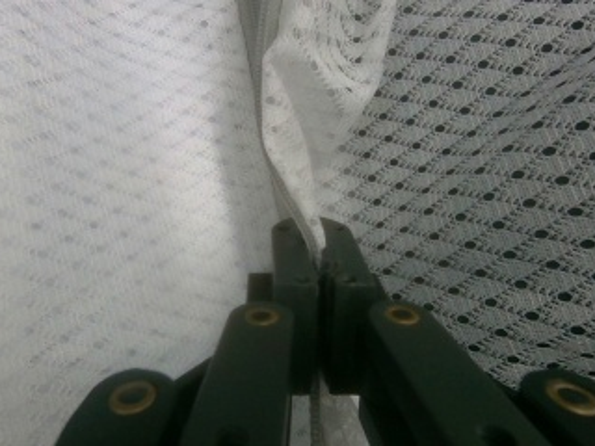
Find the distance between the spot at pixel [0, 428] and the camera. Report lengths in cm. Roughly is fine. 10 centimeters
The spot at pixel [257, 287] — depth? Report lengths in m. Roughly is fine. 0.09 meters
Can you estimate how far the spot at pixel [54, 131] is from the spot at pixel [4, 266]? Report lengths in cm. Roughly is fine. 4 centimeters
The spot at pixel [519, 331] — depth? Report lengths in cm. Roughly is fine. 13 centimeters
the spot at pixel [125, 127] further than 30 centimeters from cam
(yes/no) no
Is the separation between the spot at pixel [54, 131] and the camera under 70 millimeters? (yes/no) no
